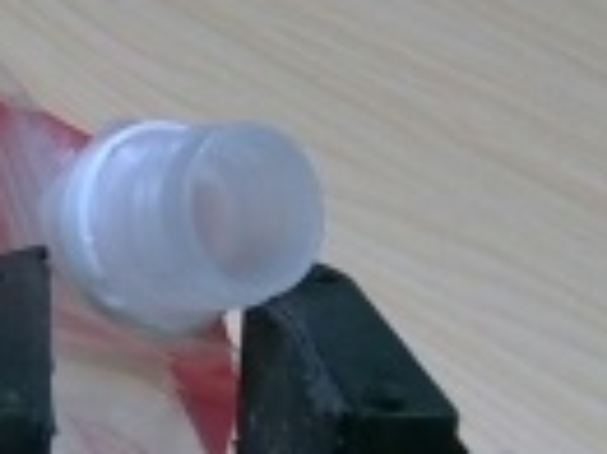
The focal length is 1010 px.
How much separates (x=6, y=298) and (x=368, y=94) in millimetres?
357

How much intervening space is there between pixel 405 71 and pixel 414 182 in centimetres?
7.0

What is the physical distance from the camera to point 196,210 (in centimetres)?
8.0

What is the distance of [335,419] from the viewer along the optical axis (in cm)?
7.6

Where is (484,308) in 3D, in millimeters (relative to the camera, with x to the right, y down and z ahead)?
(57, 27, 357)

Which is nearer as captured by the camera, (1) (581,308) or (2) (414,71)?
(1) (581,308)

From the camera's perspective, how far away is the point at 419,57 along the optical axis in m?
0.457

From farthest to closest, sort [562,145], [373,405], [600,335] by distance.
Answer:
[562,145]
[600,335]
[373,405]

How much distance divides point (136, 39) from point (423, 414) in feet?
1.320

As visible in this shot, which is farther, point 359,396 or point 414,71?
point 414,71

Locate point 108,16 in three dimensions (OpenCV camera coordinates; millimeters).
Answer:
(-92, -100, 471)

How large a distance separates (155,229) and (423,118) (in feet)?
1.162

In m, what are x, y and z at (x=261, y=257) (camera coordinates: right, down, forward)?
(-0.004, 0.002, 0.083)

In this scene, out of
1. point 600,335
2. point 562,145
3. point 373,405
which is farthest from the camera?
point 562,145

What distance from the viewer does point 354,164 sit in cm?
40.5

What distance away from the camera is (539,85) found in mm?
447

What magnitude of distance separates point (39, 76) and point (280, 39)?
0.108m

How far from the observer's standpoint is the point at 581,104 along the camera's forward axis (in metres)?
0.440

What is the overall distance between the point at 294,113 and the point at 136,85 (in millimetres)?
69

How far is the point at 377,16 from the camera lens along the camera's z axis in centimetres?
47.9

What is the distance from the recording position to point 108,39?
457 mm

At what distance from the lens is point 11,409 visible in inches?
2.78
